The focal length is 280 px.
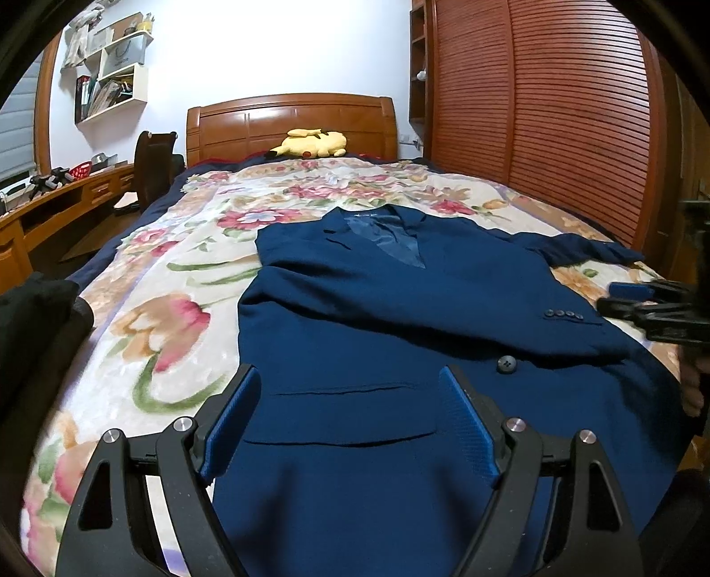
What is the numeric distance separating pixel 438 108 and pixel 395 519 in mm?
1719

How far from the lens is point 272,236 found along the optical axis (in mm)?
424

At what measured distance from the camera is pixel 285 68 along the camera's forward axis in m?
1.29

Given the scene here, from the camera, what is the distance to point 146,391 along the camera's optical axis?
0.18 m

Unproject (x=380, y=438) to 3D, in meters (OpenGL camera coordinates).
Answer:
(0.016, -0.092, -0.152)

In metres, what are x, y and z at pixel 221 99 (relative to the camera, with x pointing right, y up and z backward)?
(-0.818, 1.188, -1.273)

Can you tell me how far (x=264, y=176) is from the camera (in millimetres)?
1161

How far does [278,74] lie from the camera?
4.266ft

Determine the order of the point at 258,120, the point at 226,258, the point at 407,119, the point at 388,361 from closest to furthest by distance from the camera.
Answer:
1. the point at 388,361
2. the point at 226,258
3. the point at 258,120
4. the point at 407,119

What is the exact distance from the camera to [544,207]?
643 mm

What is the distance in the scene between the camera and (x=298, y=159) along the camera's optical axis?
135.6 centimetres

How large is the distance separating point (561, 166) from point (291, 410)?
1.05 m

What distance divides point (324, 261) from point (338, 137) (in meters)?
1.40

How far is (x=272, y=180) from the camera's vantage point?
1089 mm

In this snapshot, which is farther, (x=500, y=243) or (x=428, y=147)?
(x=428, y=147)

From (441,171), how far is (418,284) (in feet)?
4.11

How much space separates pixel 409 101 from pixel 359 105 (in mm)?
388

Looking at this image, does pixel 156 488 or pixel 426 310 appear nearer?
pixel 156 488

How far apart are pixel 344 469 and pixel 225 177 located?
1375mm

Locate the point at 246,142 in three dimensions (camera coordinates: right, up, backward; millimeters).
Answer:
(-640, 878, -1394)

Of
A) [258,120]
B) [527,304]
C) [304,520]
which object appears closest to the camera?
[304,520]

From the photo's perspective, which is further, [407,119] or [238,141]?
[407,119]

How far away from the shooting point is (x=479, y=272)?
351 mm
